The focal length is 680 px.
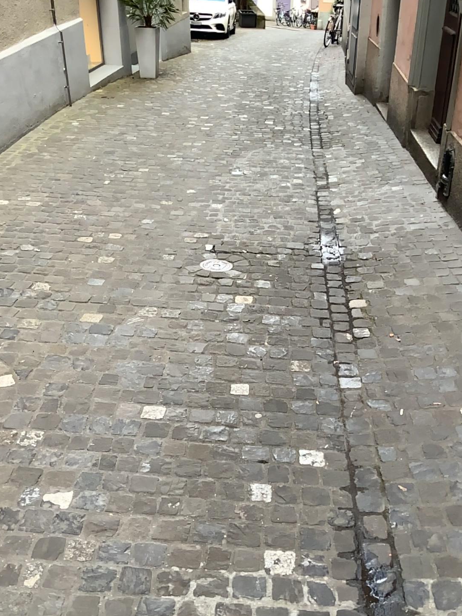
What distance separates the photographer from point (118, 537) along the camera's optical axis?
2.03 m

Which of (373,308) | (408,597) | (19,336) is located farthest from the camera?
(373,308)

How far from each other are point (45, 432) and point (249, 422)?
76 centimetres

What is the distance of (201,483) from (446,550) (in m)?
0.81

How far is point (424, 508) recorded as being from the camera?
2140 millimetres

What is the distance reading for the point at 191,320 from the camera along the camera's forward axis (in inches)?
129

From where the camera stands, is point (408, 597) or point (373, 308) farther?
point (373, 308)

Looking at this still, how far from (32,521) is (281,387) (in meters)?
1.13

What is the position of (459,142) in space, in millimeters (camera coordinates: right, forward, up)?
(1462, 4316, 1061)

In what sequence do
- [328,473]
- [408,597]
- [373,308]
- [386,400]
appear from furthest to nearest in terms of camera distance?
1. [373,308]
2. [386,400]
3. [328,473]
4. [408,597]

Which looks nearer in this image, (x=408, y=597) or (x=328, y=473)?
(x=408, y=597)

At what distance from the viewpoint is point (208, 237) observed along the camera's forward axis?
168 inches

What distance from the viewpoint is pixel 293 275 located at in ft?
12.4

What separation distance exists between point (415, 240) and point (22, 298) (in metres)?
2.34

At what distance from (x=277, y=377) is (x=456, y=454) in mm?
810

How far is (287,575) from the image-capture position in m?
1.92

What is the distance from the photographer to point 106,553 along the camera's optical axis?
1973 millimetres

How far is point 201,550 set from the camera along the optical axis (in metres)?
2.00

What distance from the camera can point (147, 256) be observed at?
156 inches

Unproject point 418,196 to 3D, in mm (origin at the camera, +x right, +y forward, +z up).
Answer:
(1370, 4936, 818)

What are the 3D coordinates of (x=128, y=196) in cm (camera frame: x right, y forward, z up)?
(-74, 493, 80)

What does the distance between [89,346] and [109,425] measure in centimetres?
61
